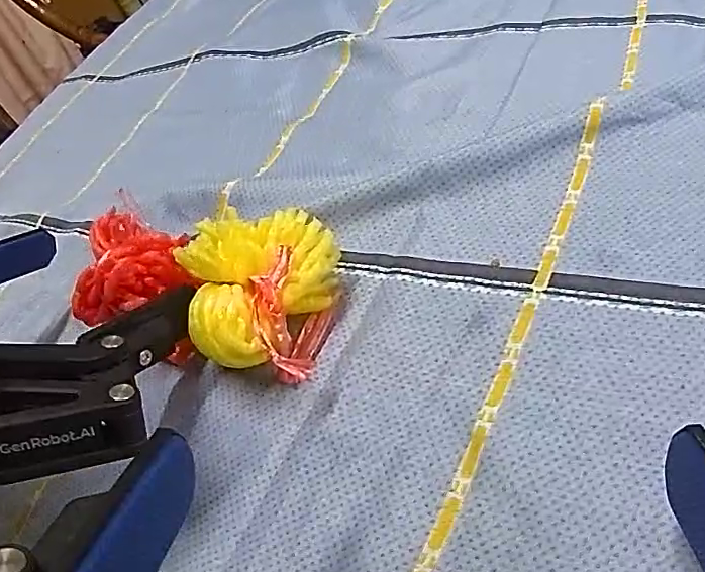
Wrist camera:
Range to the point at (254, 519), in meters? Approximately 0.17 meters.
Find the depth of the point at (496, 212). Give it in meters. Approximately 0.20 meters.
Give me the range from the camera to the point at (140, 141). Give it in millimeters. Approximately 367 millimeters.
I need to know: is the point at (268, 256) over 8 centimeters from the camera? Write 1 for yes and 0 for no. 1
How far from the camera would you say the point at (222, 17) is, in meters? Approximately 0.47 meters.
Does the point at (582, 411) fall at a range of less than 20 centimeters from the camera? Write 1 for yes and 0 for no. 1
